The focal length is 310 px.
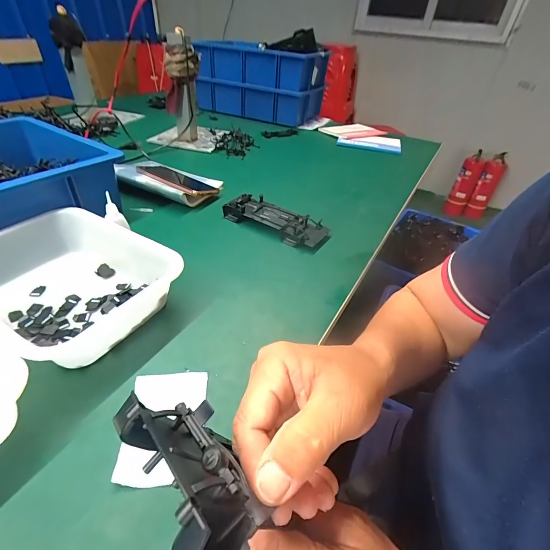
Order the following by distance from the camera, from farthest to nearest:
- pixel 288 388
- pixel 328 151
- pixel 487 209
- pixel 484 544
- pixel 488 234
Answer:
pixel 487 209
pixel 328 151
pixel 488 234
pixel 484 544
pixel 288 388

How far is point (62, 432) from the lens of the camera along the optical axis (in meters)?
0.293

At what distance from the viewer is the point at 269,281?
459 millimetres

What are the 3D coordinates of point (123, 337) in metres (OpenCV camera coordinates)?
(-0.172, 0.070, 0.353)

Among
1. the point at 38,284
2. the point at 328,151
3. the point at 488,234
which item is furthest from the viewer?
the point at 328,151

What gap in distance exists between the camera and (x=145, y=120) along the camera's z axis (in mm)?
1076

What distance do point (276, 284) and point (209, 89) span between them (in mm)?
1001

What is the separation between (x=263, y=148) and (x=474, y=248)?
78.6 cm

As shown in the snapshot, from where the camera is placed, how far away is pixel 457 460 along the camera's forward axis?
23.8 cm

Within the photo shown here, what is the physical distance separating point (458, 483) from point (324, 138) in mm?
1071

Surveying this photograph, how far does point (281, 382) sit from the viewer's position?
16.8cm

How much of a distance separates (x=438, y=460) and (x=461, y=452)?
1.23 inches

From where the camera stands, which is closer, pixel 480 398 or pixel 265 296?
pixel 480 398

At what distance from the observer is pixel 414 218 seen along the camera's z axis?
1555 mm

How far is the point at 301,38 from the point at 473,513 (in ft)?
4.002

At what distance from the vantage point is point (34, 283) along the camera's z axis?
41.9cm

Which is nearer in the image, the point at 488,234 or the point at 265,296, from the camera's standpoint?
the point at 488,234

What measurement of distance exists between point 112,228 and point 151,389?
24.2cm

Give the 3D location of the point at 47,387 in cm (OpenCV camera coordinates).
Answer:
(-22.1, 10.9, 30.3)

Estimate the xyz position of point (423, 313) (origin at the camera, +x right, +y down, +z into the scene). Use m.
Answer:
(0.151, 0.039, 0.318)

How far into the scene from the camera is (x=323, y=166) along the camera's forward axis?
1.083 m

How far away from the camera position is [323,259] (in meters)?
0.513
